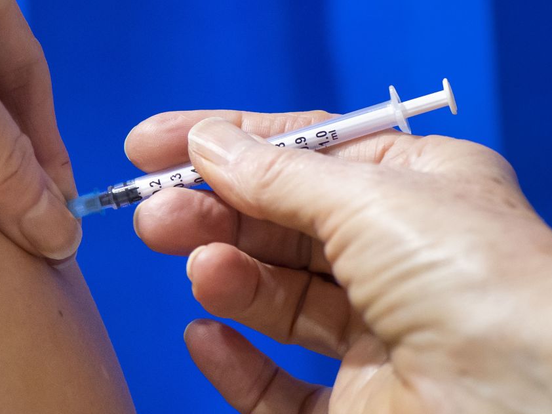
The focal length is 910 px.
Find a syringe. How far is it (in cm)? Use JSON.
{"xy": [286, 139], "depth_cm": 23.7}
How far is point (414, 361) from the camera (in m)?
0.188
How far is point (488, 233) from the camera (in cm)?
18.4
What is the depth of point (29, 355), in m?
0.195
